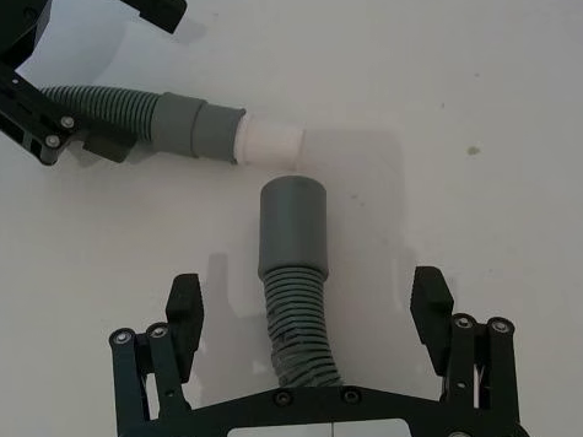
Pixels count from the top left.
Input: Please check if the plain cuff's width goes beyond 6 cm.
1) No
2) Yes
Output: 1
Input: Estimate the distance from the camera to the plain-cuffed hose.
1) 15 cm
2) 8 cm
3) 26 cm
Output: 1
